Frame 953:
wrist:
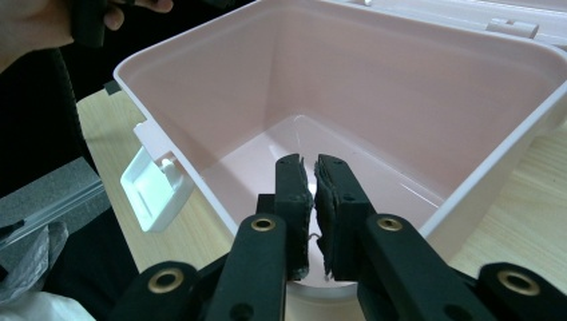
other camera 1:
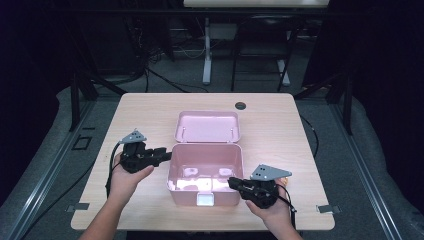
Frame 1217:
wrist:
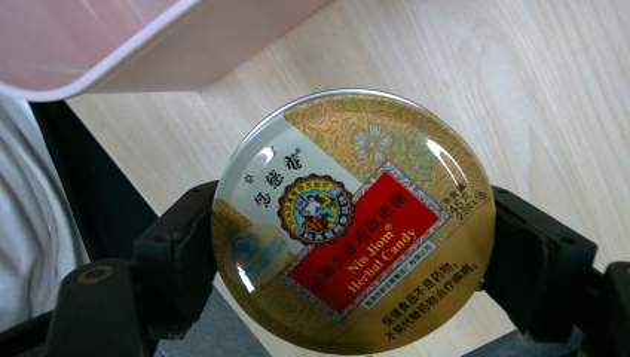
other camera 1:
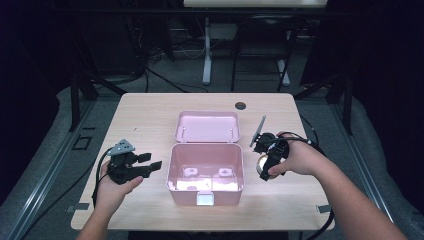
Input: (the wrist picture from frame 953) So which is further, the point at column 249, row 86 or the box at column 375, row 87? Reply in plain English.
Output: From the camera's viewpoint, the farther of the point at column 249, row 86 and the box at column 375, row 87 is the point at column 249, row 86.
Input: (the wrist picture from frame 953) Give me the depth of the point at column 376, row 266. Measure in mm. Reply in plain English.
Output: From where the picture was taken, the point at column 376, row 266 is about 63 mm away.
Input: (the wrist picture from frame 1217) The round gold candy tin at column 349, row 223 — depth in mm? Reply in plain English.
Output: The range from the camera to the round gold candy tin at column 349, row 223 is 69 mm.
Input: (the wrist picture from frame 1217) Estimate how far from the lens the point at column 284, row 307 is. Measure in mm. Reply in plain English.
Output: The point at column 284, row 307 lies at roughly 75 mm from the camera.
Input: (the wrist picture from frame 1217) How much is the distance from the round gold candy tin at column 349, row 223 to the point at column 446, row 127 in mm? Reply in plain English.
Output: The segment joining the round gold candy tin at column 349, row 223 and the point at column 446, row 127 has a length of 28 mm.
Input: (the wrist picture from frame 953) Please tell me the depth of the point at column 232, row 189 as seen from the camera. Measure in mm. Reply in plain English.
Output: The point at column 232, row 189 lies at roughly 272 mm from the camera.
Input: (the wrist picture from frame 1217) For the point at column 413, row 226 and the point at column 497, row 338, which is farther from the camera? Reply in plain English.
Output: Looking at the point at column 413, row 226 and the point at column 497, row 338, the one further back is the point at column 497, row 338.
